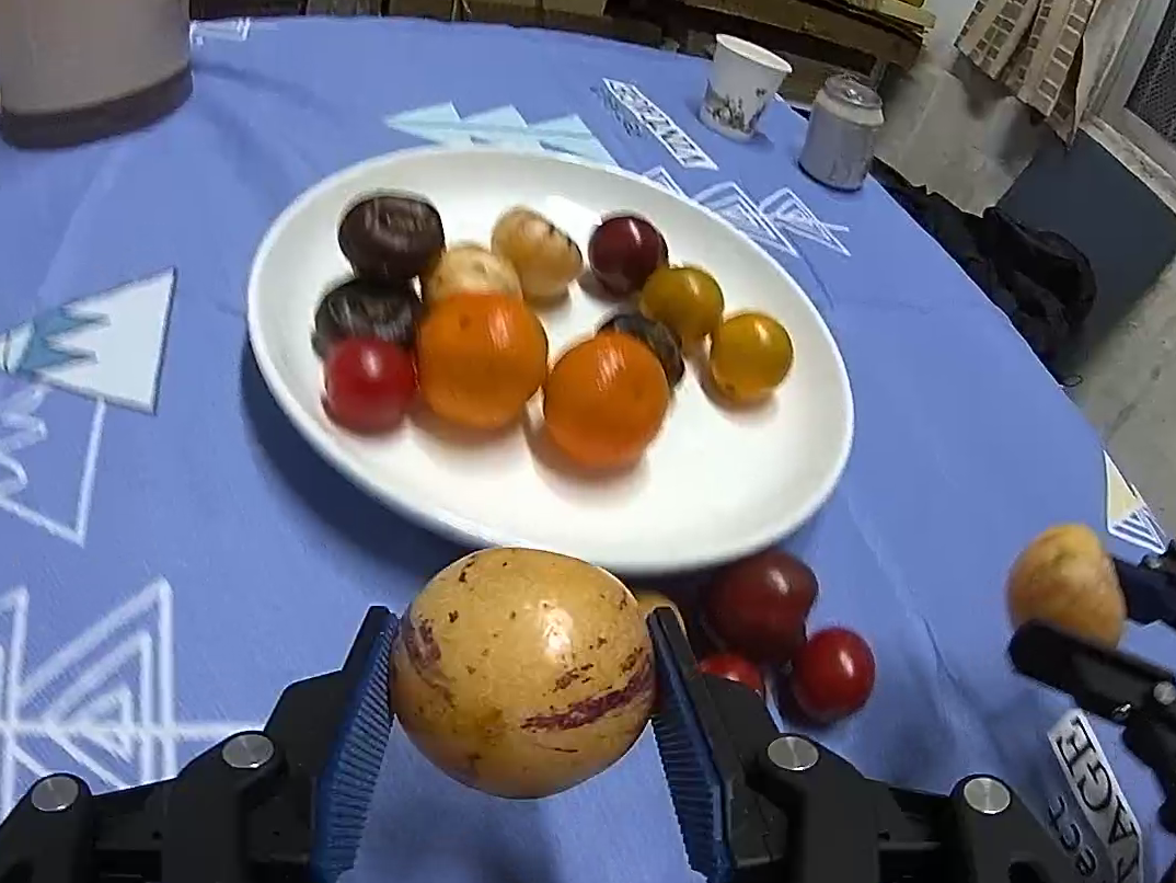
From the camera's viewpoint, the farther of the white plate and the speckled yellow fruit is the white plate.
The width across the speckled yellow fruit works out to 4 cm.
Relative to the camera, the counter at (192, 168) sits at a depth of 35 cm.
